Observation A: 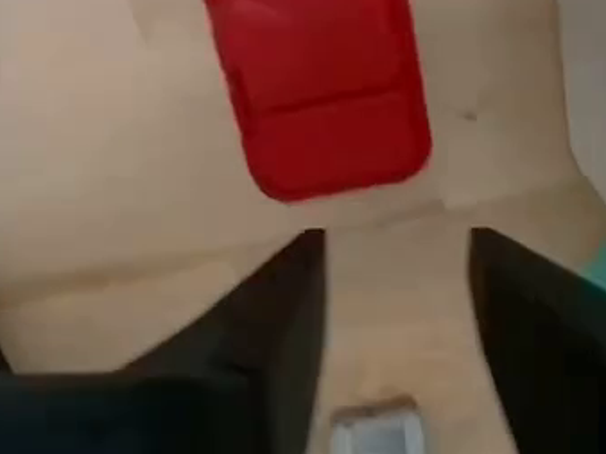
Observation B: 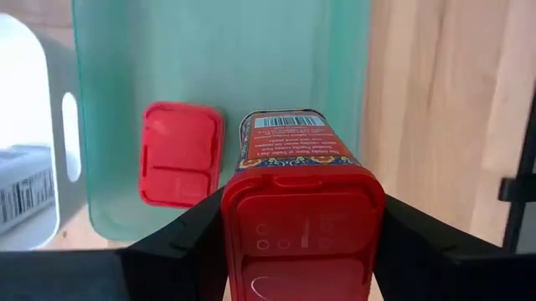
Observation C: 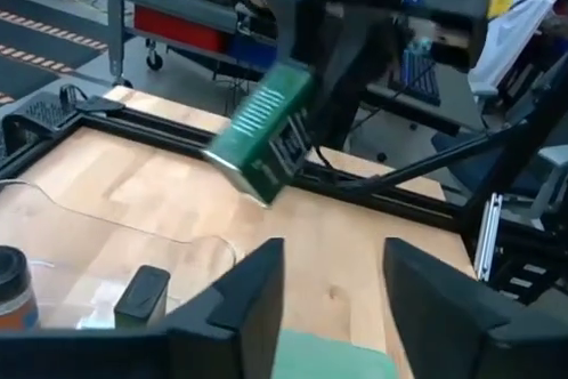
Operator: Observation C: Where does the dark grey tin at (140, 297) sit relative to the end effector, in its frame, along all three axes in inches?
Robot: Left: 6.0 inches, down: 5.7 inches, forward: 7.2 inches
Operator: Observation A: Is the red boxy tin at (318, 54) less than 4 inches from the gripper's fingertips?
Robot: Yes
